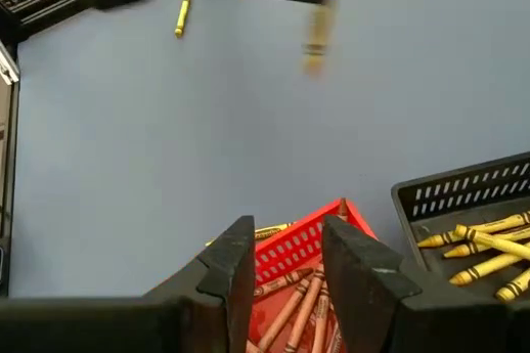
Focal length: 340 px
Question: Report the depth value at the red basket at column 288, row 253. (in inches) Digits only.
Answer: 10

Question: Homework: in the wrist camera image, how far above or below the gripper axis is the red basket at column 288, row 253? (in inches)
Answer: down by 4

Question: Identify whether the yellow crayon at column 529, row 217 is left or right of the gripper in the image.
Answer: right

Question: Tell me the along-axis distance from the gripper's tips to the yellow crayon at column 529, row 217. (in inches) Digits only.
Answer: 5

